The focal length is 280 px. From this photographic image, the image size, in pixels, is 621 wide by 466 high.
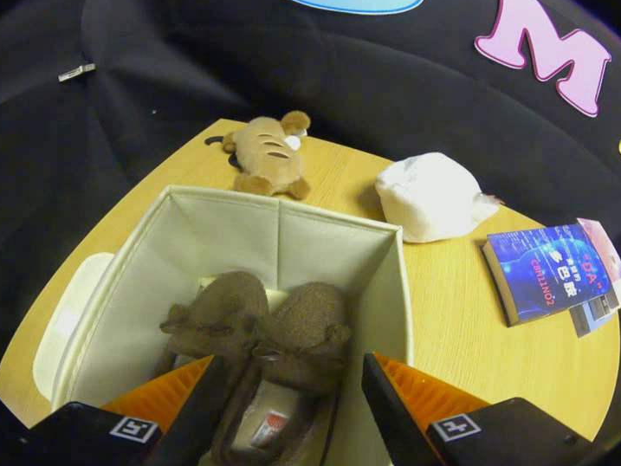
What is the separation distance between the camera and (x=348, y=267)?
24.9 centimetres

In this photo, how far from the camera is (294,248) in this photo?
0.797 feet

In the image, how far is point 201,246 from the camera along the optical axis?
26.1 cm

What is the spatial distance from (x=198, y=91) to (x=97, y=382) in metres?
0.714

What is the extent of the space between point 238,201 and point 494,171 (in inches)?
24.08

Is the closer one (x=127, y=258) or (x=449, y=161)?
(x=127, y=258)

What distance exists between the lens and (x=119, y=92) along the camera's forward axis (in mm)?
535

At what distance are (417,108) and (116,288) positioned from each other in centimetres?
60.1

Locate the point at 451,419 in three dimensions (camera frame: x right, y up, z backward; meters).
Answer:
(0.047, -0.068, -0.064)

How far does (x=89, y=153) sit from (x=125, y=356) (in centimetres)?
70.4

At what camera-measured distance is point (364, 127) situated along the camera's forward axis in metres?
0.579

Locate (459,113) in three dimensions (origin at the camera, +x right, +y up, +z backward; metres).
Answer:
(0.309, 0.287, -0.483)

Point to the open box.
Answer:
(384, 290)

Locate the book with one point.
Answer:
(548,273)

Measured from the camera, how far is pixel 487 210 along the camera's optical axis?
1.143ft

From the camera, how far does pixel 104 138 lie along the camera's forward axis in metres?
0.593

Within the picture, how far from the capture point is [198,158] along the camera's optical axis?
498 mm

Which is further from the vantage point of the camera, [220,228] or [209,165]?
[209,165]

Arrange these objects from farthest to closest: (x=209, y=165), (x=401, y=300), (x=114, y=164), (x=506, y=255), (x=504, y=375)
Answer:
1. (x=114, y=164)
2. (x=209, y=165)
3. (x=506, y=255)
4. (x=504, y=375)
5. (x=401, y=300)
